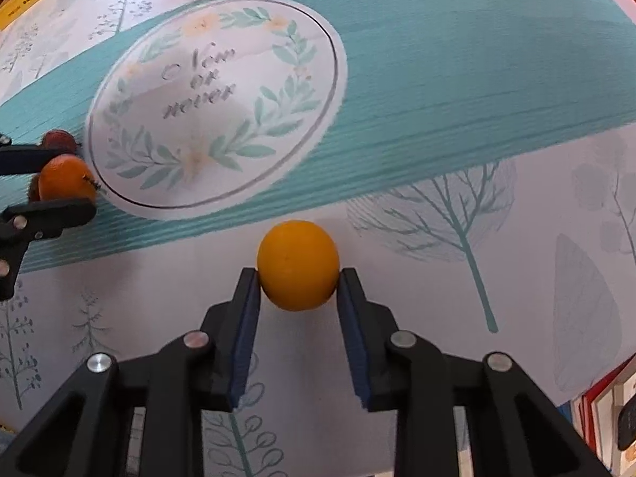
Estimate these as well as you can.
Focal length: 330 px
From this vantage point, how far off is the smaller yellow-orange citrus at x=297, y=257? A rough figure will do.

Relative to the camera, the smaller yellow-orange citrus at x=297, y=257 sits at a depth of 4 inches.

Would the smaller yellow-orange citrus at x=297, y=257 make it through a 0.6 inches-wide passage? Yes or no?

No

